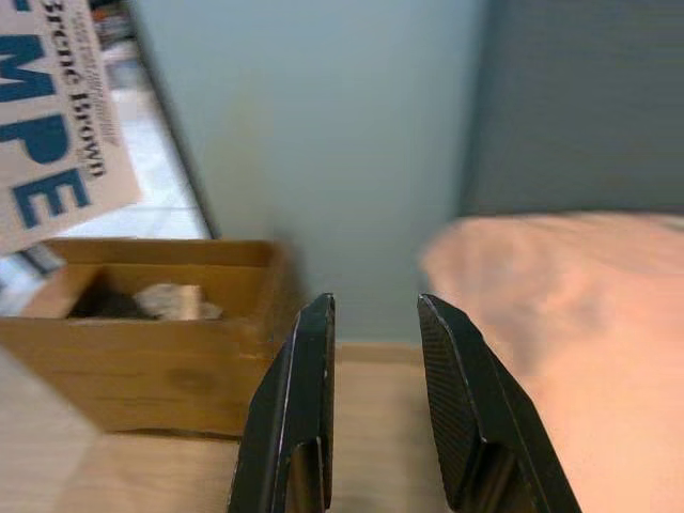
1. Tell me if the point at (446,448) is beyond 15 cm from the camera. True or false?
false
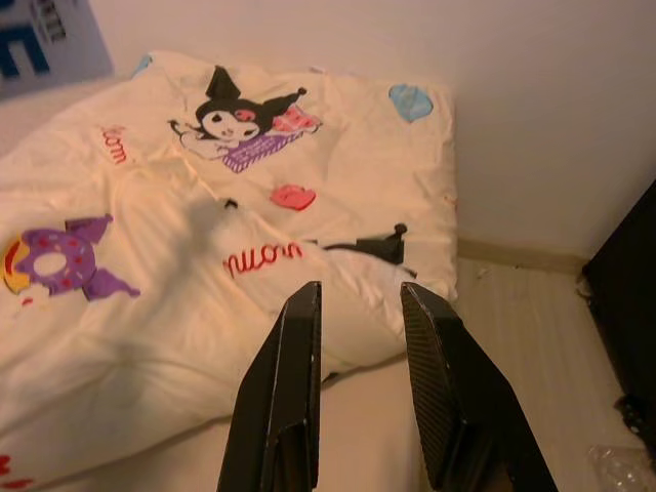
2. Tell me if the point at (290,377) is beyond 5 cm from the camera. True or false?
true
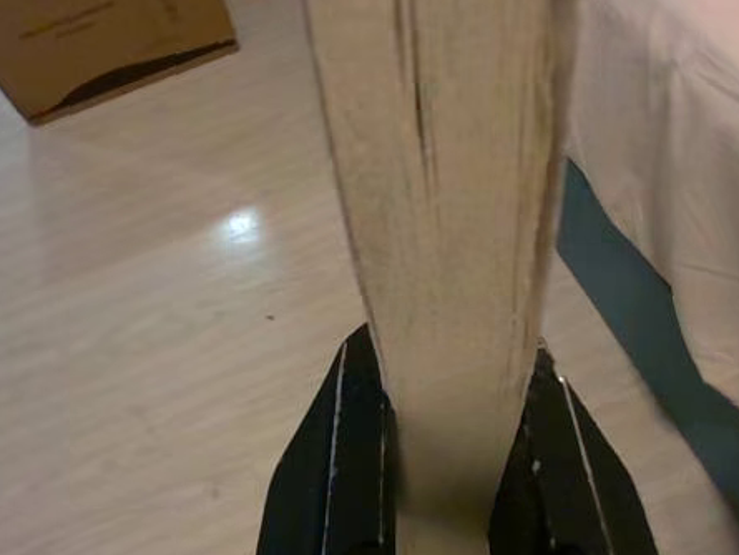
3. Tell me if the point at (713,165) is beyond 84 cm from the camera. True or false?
false
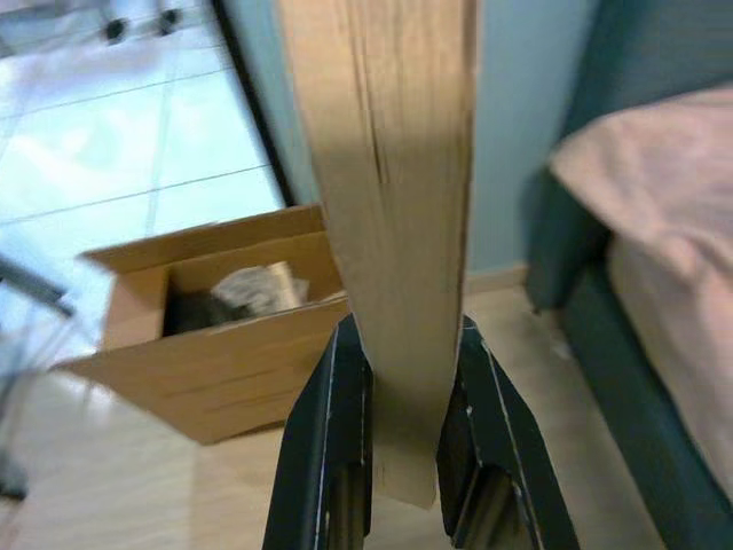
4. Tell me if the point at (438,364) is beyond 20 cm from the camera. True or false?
false
